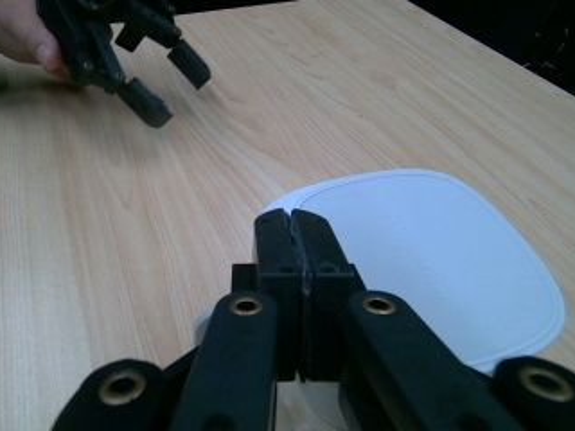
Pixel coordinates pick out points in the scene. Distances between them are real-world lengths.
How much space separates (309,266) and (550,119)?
439mm

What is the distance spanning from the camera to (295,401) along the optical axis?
7.87 inches

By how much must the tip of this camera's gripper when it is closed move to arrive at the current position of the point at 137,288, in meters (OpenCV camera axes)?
(-0.092, 0.039, 0.122)

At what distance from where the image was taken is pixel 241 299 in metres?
0.073

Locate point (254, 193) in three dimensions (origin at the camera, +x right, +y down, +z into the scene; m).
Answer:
(-0.026, -0.017, 0.301)

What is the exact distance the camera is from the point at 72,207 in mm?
270

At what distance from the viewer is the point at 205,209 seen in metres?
0.284

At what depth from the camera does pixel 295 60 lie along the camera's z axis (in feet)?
1.479

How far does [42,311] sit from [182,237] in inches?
3.74

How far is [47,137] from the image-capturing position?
31.6 centimetres

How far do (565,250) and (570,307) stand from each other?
0.168 feet

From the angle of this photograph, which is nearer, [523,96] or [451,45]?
[523,96]

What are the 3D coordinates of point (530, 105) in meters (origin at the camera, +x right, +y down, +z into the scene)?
(0.257, -0.117, 0.435)

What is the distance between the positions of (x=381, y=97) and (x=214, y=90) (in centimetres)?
17.3

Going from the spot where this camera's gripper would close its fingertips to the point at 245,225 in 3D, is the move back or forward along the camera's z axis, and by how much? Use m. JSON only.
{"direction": "forward", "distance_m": 0.166}

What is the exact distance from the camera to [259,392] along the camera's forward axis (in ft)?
0.171

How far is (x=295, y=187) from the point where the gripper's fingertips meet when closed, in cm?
20.0

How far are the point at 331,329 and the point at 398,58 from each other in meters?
0.469

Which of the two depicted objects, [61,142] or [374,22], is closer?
[61,142]

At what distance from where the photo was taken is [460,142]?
375mm

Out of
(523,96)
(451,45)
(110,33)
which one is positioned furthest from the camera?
(451,45)

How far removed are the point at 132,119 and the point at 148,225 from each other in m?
0.130

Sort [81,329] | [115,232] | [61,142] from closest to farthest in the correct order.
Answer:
1. [81,329]
2. [115,232]
3. [61,142]

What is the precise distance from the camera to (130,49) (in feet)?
1.140

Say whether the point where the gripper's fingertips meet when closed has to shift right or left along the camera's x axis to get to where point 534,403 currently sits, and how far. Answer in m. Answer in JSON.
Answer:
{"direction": "right", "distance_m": 0.032}

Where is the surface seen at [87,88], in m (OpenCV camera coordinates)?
(-0.197, -0.125, 0.368)

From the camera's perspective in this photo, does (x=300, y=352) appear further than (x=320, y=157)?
No
